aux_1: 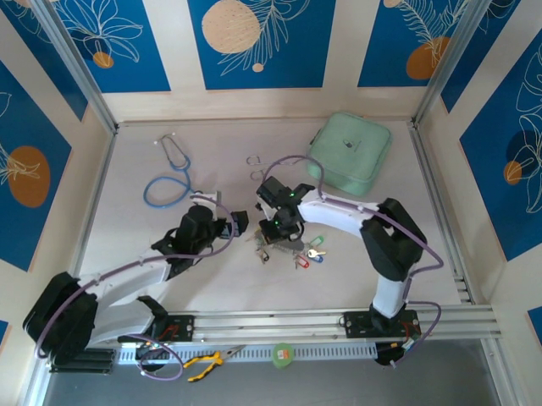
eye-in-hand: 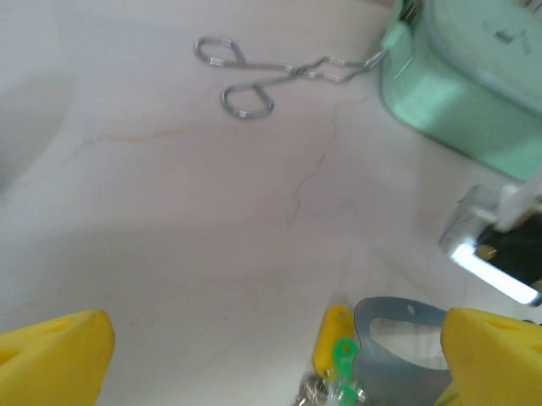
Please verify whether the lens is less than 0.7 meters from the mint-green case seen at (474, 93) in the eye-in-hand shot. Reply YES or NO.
YES
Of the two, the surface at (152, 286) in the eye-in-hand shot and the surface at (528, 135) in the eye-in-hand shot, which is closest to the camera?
the surface at (152, 286) in the eye-in-hand shot
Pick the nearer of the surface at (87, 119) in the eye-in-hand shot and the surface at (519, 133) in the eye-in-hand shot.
the surface at (87, 119) in the eye-in-hand shot
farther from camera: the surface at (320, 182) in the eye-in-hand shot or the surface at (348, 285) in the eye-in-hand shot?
the surface at (320, 182) in the eye-in-hand shot
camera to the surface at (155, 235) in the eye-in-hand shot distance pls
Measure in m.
0.21 meters
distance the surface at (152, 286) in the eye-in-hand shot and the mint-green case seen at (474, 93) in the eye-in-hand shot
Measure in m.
0.34 meters
